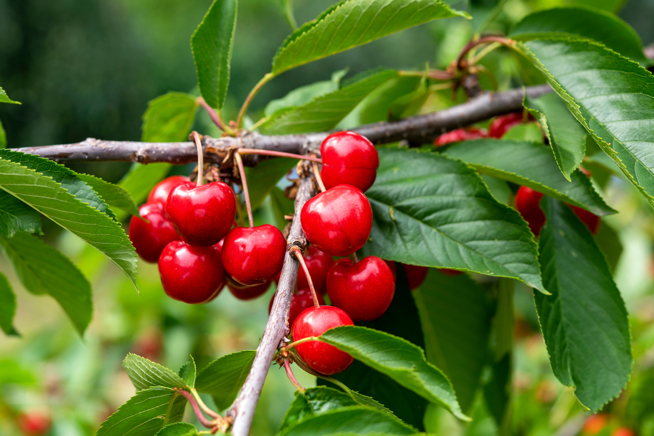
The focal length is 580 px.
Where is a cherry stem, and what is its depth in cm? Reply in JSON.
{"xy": [278, 154], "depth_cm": 18.7}
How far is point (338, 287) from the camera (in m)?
0.17
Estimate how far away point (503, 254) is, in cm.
17.4
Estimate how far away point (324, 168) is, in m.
0.18
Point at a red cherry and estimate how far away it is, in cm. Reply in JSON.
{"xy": [337, 220], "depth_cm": 15.8}
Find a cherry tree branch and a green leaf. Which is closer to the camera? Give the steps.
Cherry tree branch: pixel (294, 143), depth ≈ 21.5 cm
Green leaf: pixel (581, 310), depth ≈ 19.5 cm
Comparison: 19.5 < 21.5
Closer to the camera: green leaf
